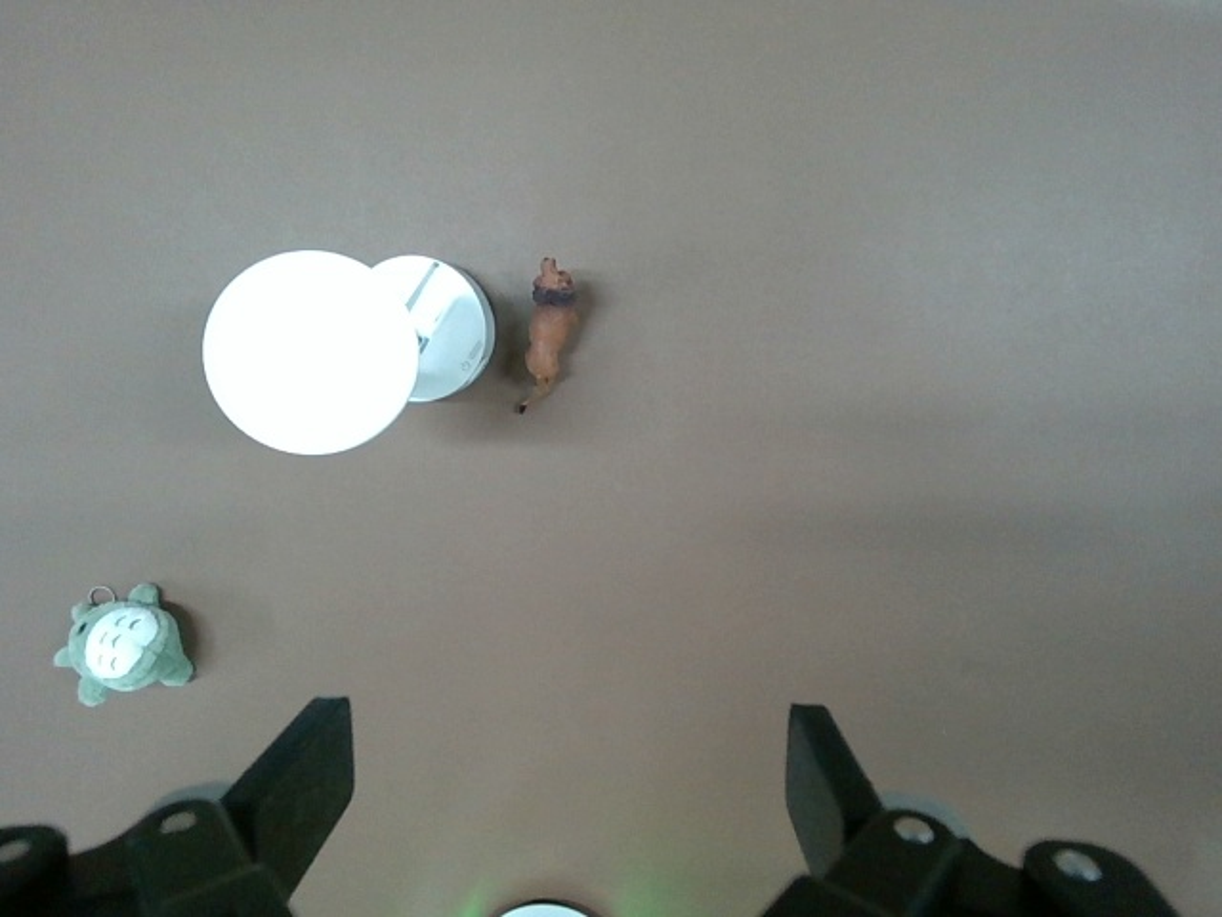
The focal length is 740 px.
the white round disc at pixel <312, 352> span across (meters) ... 0.116
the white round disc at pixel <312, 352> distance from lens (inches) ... 16.4
